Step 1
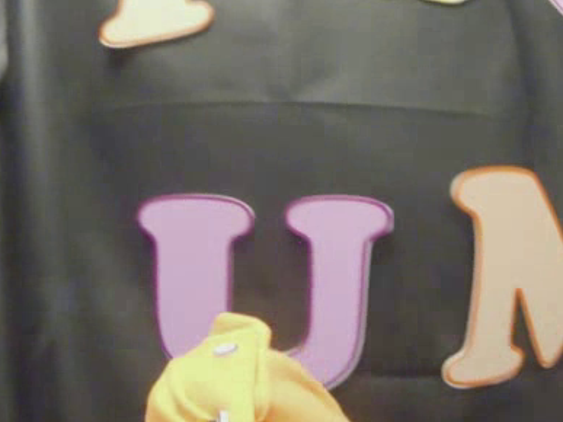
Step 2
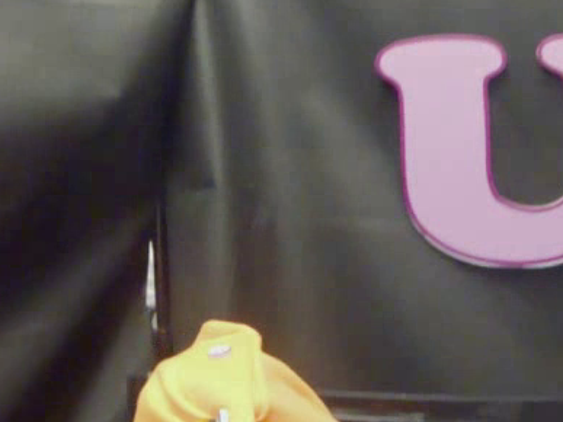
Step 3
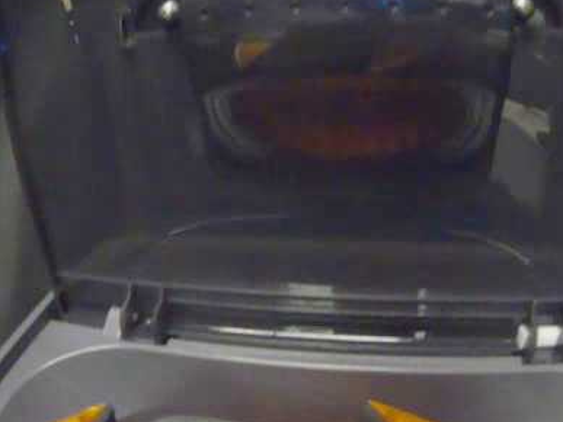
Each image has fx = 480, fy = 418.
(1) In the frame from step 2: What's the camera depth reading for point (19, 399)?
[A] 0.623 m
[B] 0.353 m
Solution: B
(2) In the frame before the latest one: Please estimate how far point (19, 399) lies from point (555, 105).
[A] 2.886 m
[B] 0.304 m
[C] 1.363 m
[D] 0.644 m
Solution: D
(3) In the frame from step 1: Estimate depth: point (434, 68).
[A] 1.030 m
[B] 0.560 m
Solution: B
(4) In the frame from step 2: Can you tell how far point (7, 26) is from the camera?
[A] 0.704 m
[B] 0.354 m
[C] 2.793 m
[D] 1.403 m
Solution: B
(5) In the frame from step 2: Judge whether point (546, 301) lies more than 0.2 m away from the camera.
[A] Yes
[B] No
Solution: A
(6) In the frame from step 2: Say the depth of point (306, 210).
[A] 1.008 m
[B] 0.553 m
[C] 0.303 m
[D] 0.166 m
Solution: B
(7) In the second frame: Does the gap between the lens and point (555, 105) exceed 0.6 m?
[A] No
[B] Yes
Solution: A
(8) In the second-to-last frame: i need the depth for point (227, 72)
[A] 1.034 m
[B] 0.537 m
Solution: B
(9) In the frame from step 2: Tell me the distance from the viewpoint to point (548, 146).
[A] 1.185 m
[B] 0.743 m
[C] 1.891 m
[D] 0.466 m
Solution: D
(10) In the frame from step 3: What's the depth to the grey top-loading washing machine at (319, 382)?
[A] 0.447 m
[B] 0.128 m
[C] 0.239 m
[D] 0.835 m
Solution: C
